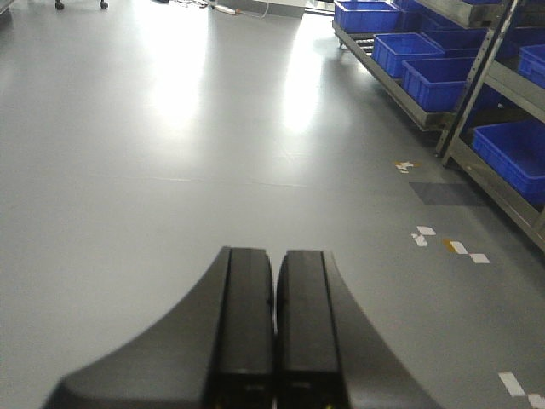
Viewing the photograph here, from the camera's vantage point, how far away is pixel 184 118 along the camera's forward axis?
2.280m

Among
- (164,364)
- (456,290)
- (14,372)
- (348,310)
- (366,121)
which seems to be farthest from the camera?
(366,121)

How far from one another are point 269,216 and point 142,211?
49.6cm

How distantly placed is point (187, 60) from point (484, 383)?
2.584 metres

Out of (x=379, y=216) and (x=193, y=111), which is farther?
(x=193, y=111)

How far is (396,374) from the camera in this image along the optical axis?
7.3 cm

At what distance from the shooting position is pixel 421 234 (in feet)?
5.782

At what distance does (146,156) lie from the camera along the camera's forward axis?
1.926 metres

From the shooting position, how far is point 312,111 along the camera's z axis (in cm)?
261.8

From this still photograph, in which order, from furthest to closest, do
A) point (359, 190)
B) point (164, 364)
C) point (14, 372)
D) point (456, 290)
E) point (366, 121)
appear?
point (366, 121) → point (359, 190) → point (456, 290) → point (14, 372) → point (164, 364)

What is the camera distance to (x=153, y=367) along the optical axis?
0.222 feet

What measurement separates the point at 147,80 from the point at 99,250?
1467 mm

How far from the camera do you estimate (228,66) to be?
303.0cm

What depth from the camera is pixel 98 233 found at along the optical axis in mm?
1493

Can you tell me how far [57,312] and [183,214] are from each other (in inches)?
22.22

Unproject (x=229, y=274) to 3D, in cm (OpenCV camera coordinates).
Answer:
(-0.8, 2.2, 10.4)

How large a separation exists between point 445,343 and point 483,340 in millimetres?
138

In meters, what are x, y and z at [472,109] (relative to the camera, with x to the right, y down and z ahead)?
(1.051, -0.385, 2.138)

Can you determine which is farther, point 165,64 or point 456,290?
point 165,64

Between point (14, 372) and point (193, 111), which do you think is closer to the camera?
point (14, 372)

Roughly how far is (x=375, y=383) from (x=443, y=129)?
99.29 inches

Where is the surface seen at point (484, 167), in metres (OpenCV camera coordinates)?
(1.041, -0.087, 2.004)

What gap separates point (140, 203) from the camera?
1.652 m
